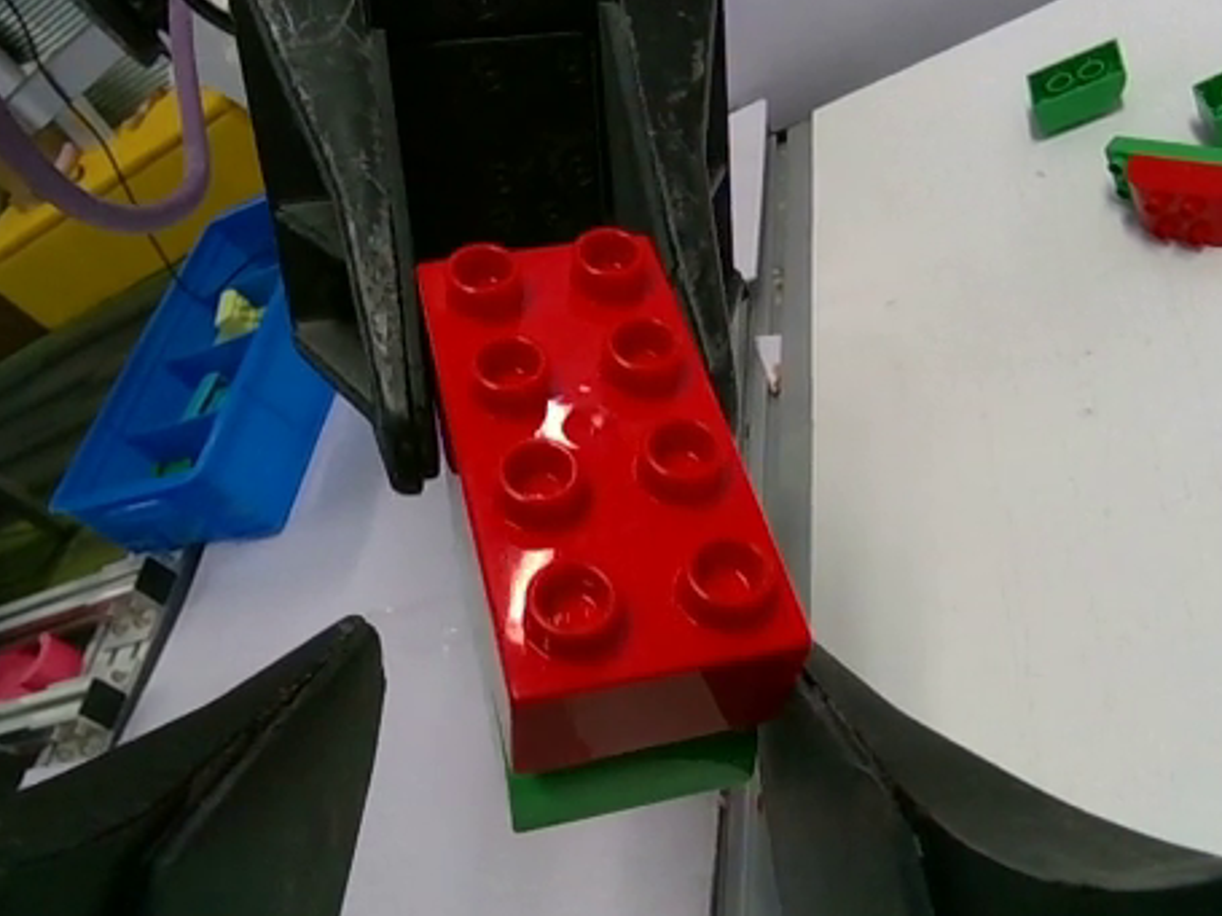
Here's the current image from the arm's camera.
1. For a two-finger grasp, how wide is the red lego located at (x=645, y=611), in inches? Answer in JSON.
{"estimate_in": 1.2}
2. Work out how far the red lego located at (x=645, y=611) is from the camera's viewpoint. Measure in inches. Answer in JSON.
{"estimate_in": 4.2}
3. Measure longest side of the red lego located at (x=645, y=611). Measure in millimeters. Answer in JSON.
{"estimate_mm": 62}
